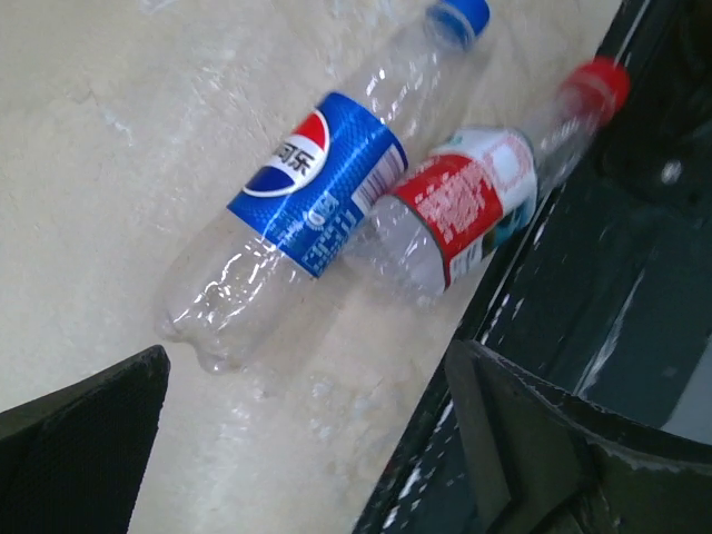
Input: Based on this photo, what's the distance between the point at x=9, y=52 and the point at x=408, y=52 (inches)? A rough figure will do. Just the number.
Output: 9
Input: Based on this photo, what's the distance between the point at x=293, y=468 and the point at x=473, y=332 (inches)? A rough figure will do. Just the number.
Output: 5
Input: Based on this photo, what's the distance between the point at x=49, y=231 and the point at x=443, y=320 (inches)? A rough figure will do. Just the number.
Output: 9
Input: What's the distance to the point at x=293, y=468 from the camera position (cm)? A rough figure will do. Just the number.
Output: 27
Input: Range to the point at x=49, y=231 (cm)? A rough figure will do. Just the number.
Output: 27
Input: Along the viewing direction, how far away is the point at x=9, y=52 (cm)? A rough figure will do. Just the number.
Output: 28
